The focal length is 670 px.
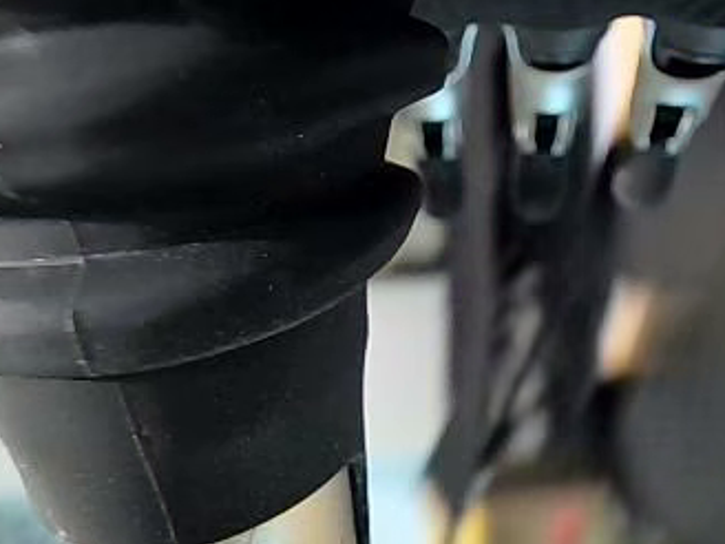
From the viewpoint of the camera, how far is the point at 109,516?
0.073 m

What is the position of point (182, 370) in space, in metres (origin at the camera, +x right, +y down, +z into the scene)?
(-0.016, 0.009, 0.064)

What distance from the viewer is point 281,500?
3.03 inches

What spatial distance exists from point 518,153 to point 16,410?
0.125 meters

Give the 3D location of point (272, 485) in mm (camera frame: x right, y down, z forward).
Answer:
(-10, 24, 75)

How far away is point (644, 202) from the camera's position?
0.529ft

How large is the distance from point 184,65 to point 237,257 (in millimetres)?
17

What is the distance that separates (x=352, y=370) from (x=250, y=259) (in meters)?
0.024

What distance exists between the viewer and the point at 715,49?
0.380 ft

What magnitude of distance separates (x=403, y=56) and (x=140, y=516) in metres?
0.054

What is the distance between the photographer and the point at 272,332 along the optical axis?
0.209 ft

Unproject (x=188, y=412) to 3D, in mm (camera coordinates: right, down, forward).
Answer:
(-17, 14, 67)

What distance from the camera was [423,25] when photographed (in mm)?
64

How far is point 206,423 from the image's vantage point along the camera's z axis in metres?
0.068

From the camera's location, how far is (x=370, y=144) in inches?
2.54

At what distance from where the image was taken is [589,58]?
0.129 m

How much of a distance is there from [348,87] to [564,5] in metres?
0.039
